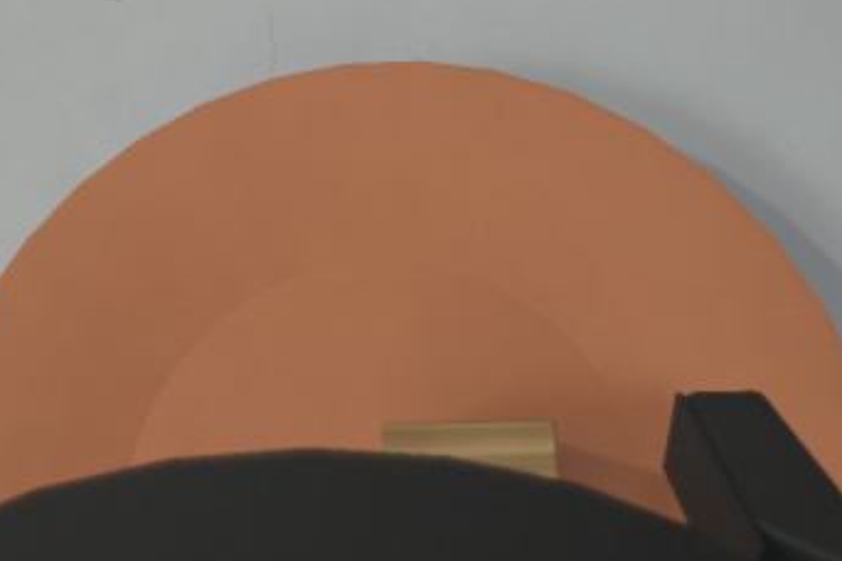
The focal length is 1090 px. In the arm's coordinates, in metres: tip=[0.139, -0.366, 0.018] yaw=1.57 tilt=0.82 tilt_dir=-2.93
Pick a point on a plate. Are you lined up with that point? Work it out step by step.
Plate: pixel (392, 294)
Spot straight below the gripper: (424, 506)
Gap right in the image ≈ -0.011 m
Gap up in the image ≈ 0.056 m
Image right, in the arm's axes = (cos(yaw), sin(yaw)) = (cos(1.57), sin(1.57)) = (0.001, 1.000)
Image up, in the arm's axes = (-sin(yaw), cos(yaw)) = (-1.000, 0.001)
Move = gap right × image right + gap up × image up = -0.011 × (0.001, 1.000) + 0.056 × (-1.000, 0.001) = (-0.056, -0.011) m
Target = tip + move = (0.139, -0.366) + (-0.056, -0.011) = (0.083, -0.377) m
Length of the move = √((-0.056)² + (-0.011)²) = 0.057 m
Lined up (within 0.02 m)? 0.057 ≥ 0.02, so no
